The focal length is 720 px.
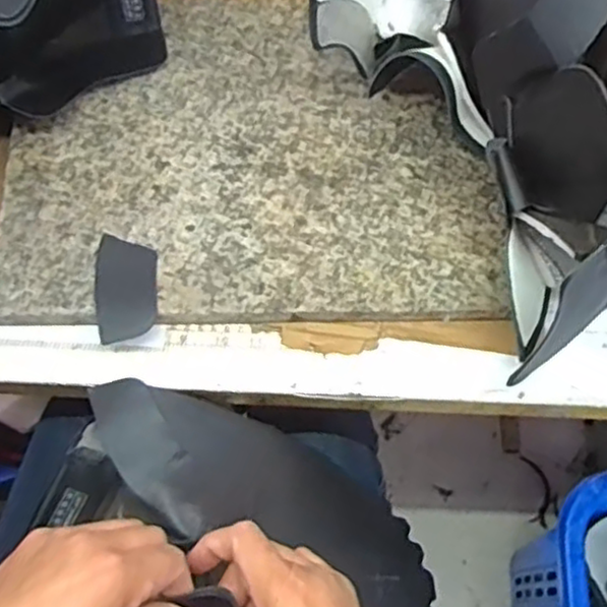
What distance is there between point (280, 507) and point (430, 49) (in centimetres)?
36.3

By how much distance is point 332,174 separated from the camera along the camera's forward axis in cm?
56.1

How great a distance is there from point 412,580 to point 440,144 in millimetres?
330

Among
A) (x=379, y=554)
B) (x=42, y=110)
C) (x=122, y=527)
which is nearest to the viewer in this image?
(x=122, y=527)

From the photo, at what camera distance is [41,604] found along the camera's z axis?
0.347 metres

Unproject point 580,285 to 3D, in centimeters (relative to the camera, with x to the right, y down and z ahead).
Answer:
(16.7, -1.1, 43.3)

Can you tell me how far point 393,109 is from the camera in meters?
0.586

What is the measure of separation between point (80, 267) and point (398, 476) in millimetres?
860

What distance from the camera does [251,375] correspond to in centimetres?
53.0

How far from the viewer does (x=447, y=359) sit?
0.536 metres

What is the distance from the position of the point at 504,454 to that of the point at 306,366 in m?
0.829

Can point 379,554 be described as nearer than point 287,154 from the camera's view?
Yes

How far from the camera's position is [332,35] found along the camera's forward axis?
50.9 centimetres

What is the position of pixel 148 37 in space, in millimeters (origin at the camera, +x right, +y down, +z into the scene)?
(-130, -225, 601)

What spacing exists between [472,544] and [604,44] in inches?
36.33

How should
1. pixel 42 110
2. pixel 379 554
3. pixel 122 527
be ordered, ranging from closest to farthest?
pixel 122 527 → pixel 379 554 → pixel 42 110

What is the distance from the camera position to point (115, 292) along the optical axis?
51.9 cm

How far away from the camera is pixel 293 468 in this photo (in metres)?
0.530

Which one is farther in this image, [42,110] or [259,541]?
[42,110]

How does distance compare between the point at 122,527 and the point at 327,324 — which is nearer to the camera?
the point at 122,527

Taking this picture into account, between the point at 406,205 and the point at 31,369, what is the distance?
0.996 feet

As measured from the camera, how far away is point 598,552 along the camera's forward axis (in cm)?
95.6

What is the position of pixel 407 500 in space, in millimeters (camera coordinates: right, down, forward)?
(177, 336, 1237)
